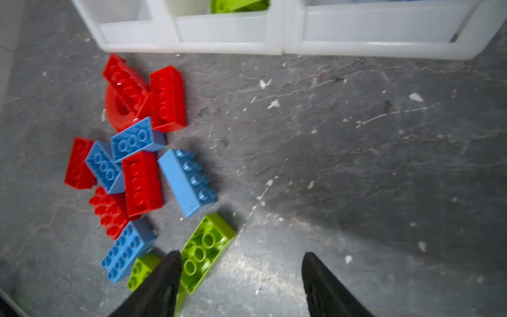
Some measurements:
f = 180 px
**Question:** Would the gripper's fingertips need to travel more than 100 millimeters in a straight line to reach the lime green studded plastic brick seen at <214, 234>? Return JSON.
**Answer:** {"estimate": false}

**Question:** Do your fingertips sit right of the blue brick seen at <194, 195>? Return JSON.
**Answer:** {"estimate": true}

